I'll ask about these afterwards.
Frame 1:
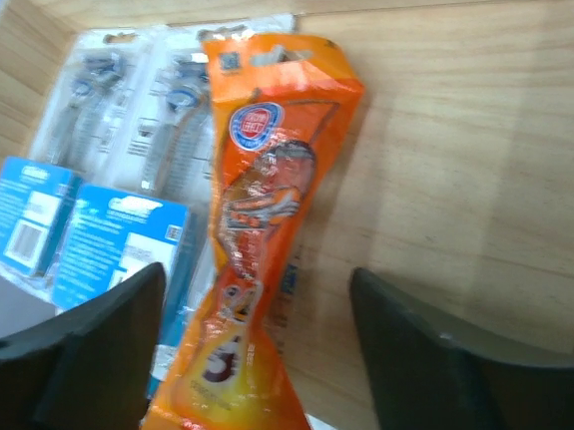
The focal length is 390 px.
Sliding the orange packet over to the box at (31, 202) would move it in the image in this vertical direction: up.
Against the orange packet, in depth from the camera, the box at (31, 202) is farther.
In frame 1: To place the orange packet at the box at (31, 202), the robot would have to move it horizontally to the left in the image.
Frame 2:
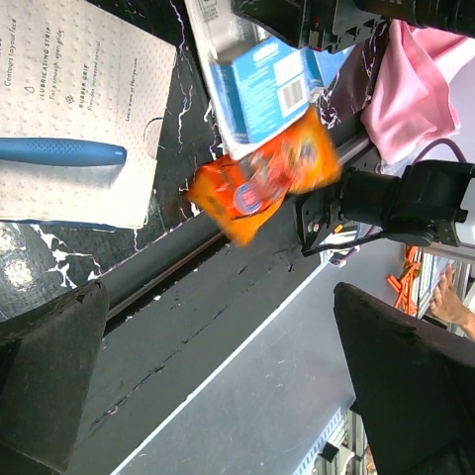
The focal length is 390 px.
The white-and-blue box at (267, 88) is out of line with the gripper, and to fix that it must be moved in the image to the left.
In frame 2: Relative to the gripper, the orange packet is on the right.
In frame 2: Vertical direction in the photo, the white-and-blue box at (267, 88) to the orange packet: down.
